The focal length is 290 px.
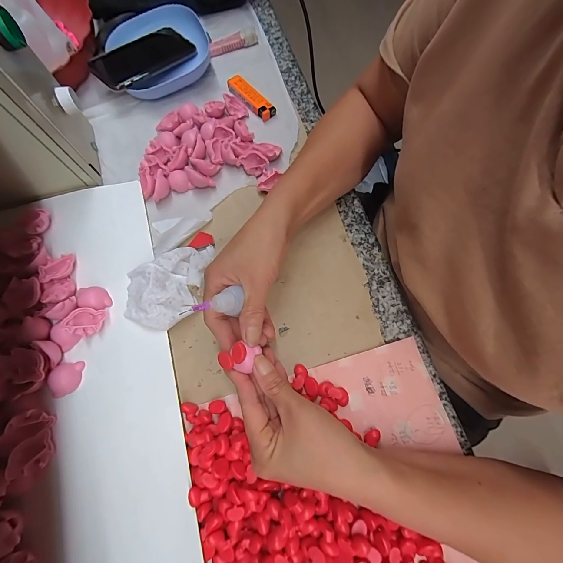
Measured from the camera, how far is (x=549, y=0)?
15.1 cm

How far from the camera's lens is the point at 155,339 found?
0.304 meters

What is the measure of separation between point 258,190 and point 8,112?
0.780 ft

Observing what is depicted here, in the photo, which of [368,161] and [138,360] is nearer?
[138,360]

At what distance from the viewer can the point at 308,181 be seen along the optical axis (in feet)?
0.942

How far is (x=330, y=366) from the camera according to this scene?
0.982 feet

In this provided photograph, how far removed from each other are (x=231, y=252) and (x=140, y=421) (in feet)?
0.648

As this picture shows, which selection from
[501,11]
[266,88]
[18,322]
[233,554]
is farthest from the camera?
[266,88]

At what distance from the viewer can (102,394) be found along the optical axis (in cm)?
28.7

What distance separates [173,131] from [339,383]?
36.4cm

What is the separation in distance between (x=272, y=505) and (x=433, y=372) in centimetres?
19.9

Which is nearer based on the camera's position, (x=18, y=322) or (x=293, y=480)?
(x=293, y=480)

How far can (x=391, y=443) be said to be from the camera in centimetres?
27.9

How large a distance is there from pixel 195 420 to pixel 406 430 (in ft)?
0.676

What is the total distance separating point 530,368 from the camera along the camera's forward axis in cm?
19.1

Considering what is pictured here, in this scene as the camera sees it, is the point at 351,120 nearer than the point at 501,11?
No

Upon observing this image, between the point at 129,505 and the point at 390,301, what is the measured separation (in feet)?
1.073

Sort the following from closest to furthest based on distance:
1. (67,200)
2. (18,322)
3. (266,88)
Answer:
(18,322)
(67,200)
(266,88)

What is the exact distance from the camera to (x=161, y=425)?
0.294 metres

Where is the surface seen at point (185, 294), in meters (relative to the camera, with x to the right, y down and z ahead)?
(-0.105, 0.014, 0.313)

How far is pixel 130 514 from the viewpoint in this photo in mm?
265

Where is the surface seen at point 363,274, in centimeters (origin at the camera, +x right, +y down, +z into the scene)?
(9.5, -0.8, 33.1)

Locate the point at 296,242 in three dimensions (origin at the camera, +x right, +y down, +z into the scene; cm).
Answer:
(1.8, -4.6, 34.0)
